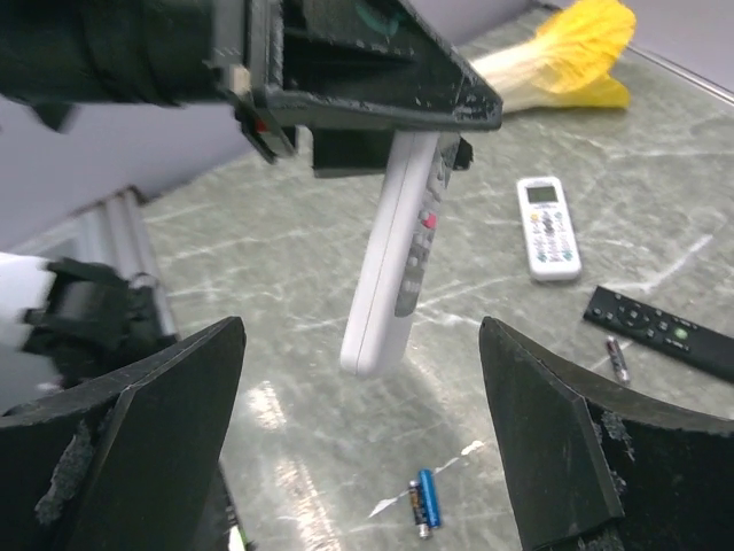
(1) which closer to fingertip, the white remote control at [416, 175] or the blue battery
Solution: Between the white remote control at [416, 175] and the blue battery, the end effector is closest to the white remote control.
